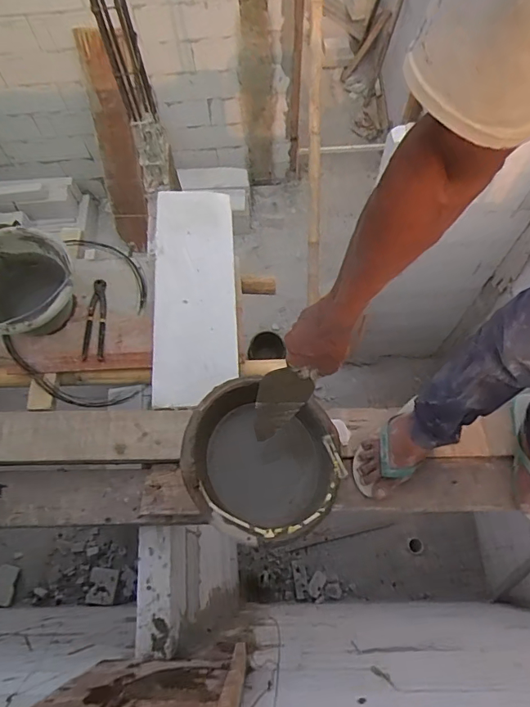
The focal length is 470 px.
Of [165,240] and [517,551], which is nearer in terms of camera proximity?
[165,240]

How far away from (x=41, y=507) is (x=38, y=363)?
33.7cm

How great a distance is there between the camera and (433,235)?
435 mm

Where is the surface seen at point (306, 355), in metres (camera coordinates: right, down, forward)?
(0.055, 0.003, 0.618)

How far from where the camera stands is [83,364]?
1149 millimetres

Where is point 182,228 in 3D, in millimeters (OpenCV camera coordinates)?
(-217, -330, 1231)

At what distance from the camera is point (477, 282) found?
2352 mm

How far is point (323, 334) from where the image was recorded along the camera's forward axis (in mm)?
564

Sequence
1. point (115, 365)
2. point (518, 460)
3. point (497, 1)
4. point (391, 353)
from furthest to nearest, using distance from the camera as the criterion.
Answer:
point (391, 353)
point (115, 365)
point (518, 460)
point (497, 1)

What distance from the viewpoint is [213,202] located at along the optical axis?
128.2cm

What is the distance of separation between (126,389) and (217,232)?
1.590ft

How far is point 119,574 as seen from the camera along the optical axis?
259.4 cm

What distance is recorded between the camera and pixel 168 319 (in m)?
1.127

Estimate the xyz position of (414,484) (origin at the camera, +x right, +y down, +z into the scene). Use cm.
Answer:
(32.3, 28.4, 100.6)

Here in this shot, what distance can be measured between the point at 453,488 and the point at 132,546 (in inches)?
86.46

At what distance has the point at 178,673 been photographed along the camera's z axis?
0.832 meters

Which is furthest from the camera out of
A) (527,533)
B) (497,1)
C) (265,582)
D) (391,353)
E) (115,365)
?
(391,353)

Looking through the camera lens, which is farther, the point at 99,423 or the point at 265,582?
the point at 265,582

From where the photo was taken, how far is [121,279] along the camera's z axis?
1.250m

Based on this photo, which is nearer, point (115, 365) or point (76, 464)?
point (76, 464)

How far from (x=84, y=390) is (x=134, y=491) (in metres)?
0.300

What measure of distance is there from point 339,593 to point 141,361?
80.30 inches

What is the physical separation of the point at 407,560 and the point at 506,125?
277.3 cm
